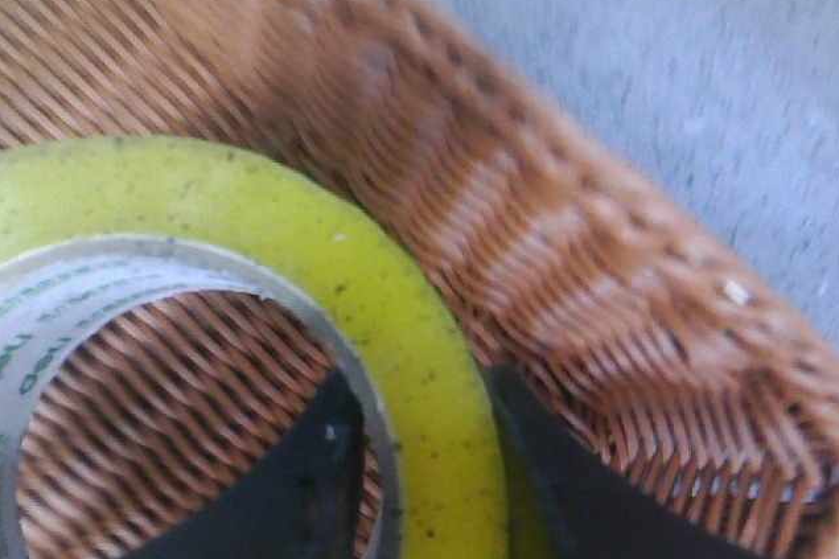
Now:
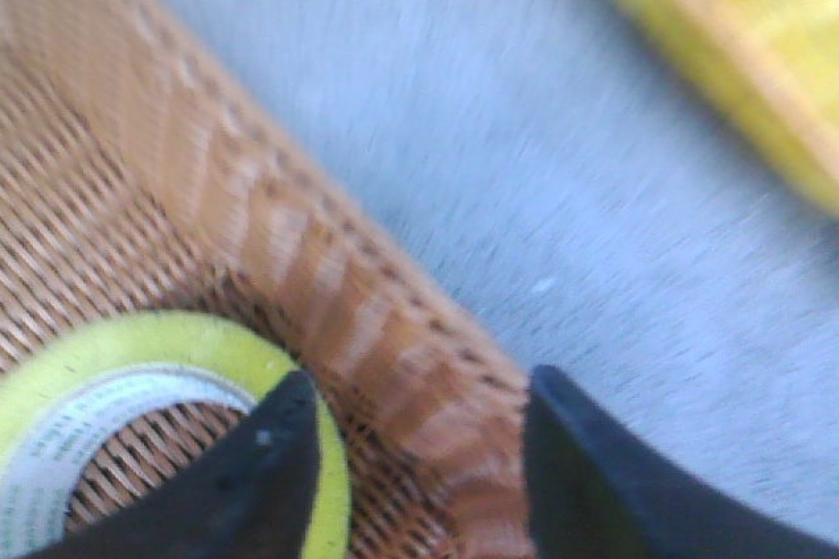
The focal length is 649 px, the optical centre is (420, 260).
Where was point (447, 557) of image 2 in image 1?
[598, 455]
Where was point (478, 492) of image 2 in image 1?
[636, 385]
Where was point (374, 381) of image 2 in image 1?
[496, 257]
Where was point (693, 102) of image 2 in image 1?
out of view
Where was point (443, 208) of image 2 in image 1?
[561, 31]
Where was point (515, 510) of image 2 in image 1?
[691, 408]
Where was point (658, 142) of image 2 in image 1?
out of view
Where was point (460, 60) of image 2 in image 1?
out of view
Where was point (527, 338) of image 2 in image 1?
[678, 193]
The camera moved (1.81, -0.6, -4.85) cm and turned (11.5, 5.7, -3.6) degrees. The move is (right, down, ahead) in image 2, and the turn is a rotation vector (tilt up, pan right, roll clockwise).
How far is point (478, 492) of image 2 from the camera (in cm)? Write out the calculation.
Match in image 1: (636, 385)
Lens distortion: small
Corrected for the turn = (636, 385) rotated by (-11.5, -5.7, 3.6) degrees = (565, 534)
Disparity in x = 565 − 478 = 87 px
Pixels from centre = 565 − 420 = 145 px
Depth = (focal length × move right − pixels from centre × move ahead) ÷ disparity = (649 × 1.81 − 145 × (-4.85)) ÷ 87 = (1174.69 − (-703.25)) ÷ 87 = 1877.94 ÷ 87 = 21.6 cm
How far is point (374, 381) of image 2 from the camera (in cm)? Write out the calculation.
Match in image 1: (496, 257)
Lens distortion: small
Corrected for the turn = (496, 257) rotated by (-11.5, -5.7, 3.6) degrees = (428, 391)
Disparity in x = 428 − 374 = 54 px
Pixels from centre = 428 − 420 = 8 px
Depth = (focal length × move right − pixels from centre × move ahead) ÷ disparity = (649 × 1.81 − 8 × (-4.85)) ÷ 54 = (1174.69 − (-38.8)) ÷ 54 = 1213.49 ÷ 54 = 22.5 cm
